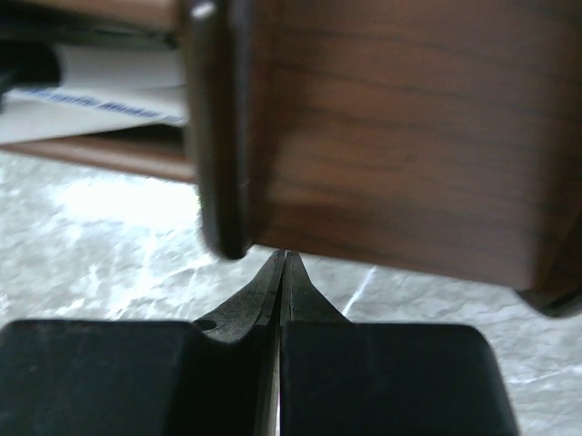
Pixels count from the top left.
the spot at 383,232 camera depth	7.5 centimetres
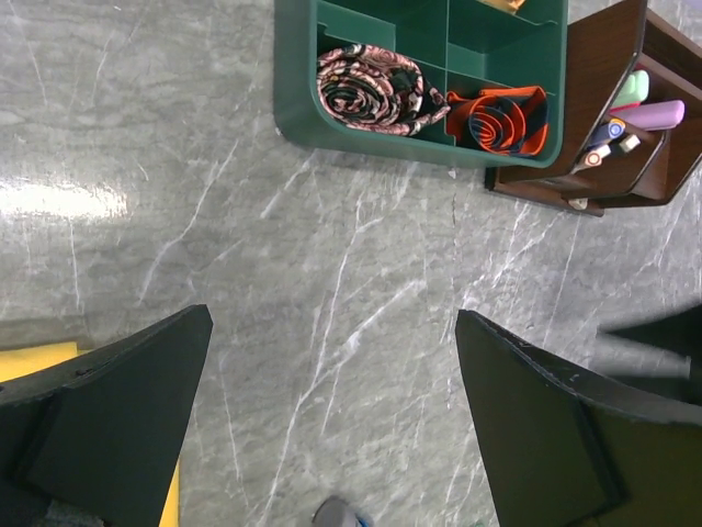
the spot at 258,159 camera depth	31.8 centimetres
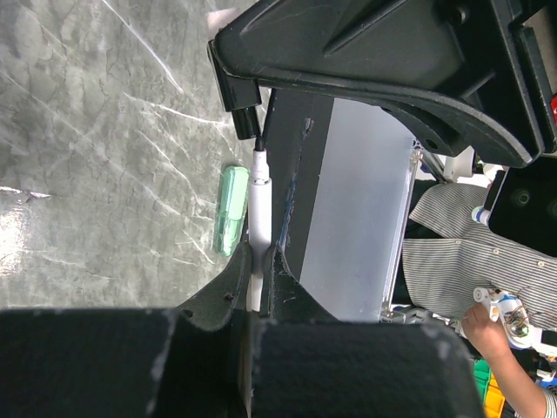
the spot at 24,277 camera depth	20.0 centimetres
